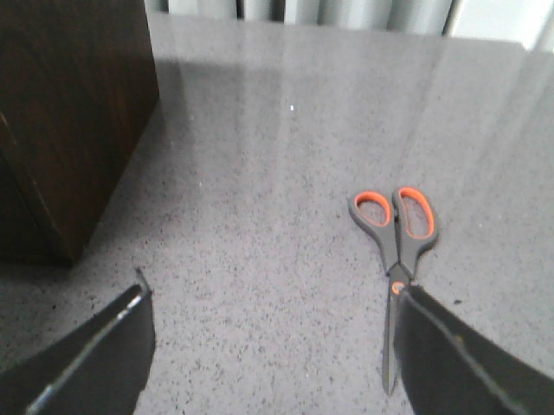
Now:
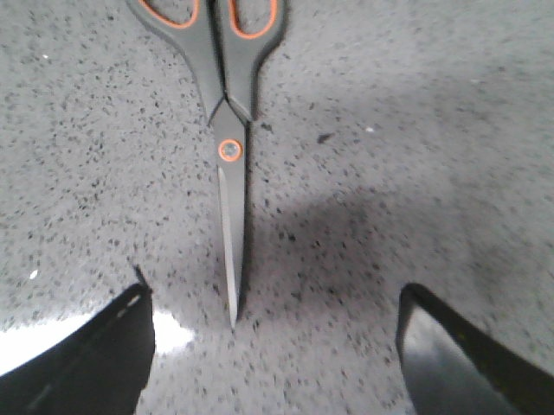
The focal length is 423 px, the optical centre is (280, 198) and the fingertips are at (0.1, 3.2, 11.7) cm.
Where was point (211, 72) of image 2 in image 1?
[393, 248]
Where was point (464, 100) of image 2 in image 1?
out of view
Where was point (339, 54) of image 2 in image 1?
[469, 261]
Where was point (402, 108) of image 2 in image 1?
[511, 299]
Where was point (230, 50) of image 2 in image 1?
[404, 241]
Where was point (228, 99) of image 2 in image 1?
[400, 264]
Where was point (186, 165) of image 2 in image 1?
[368, 293]
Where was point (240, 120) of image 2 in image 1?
[406, 275]
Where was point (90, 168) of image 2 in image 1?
[312, 279]
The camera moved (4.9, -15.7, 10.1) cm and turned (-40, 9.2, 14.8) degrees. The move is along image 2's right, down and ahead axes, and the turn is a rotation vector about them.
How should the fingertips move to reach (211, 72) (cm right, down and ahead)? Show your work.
Same point in image 1: (393, 248)
Lens distortion: small
With the camera's turn undone = (393, 248) rotated by (40, -9.2, -14.8) degrees = (303, -102)
Disparity in y = -102 - 72 = -174 px
Pixels from centre = -102 - 198 = -300 px
Depth = (focal length * move down - pixels from centre * move ahead) / disparity = (423 * (-15.7) - (-300) * 10.1) / (-174) = (-6641.1 - (-3030)) / (-174) = -3611.1 / (-174) = 20.8 cm
Right of the camera = (x - centre x) * depth / focal length = (211 - 280) * 20.8 / 423 = -3.4 cm
Down from the camera = (y - centre y) * depth / focal length = (72 - 198) * 20.8 / 423 = -6.2 cm
Offset = (right, down, depth) - fingertips = (-3.4, -6.2, 20.8) - (0.1, 3.2, 11.7) = (-3.5, -9.4, 9.1) cm
Is that point where the fingertips would close? no
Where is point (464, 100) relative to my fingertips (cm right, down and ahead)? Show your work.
Same point in image 1: out of view, so can't triangulate
Estimated depth ~ 22.7 cm
Right of the camera = (x - centre x) * depth / focal length = (464 - 280) * 22.7 / 423 = 9.9 cm
Down from the camera = (y - centre y) * depth / focal length = (100 - 198) * 22.7 / 423 = -5.3 cm
Offset = (right, down, depth) - fingertips = (9.9, -5.3, 22.7) - (0.1, 3.2, 11.7) = (9.8, -8.5, 11.0) cm
Is that point where the fingertips would close? no
